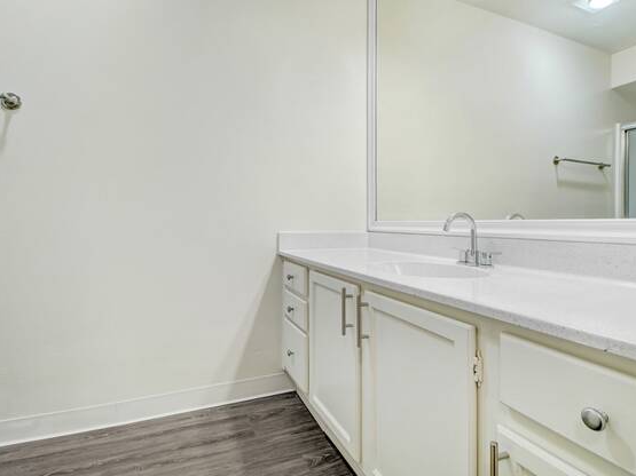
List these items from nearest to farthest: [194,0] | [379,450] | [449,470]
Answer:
[449,470] → [379,450] → [194,0]

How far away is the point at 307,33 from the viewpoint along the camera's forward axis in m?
1.90

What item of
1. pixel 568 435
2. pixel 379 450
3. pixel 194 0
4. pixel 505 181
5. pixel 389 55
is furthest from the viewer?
pixel 389 55

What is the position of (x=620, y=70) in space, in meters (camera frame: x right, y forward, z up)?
(0.84, 0.96, 0.46)

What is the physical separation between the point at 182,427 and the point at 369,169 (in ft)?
5.39

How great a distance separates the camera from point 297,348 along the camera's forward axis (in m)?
1.64

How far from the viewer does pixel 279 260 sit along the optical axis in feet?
6.13

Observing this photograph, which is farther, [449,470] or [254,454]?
[254,454]

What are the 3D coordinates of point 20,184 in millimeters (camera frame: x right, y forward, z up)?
(-1219, 1409, 218)

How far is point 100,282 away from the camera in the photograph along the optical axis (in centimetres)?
154

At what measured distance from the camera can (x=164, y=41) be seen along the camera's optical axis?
1.61 metres

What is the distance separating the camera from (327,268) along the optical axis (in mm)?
1299

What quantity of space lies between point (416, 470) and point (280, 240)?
1.22m

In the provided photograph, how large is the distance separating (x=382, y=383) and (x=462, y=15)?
5.60ft

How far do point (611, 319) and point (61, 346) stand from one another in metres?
1.86

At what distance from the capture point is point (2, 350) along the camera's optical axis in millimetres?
1405

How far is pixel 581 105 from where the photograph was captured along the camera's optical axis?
41.7 inches

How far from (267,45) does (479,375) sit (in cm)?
181

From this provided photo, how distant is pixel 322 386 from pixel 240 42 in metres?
1.69

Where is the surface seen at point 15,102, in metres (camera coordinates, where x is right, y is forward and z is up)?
(-1.20, 1.37, 0.54)

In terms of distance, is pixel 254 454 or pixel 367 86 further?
pixel 367 86

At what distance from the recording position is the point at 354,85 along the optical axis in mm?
2030

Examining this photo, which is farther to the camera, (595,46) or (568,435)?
(595,46)
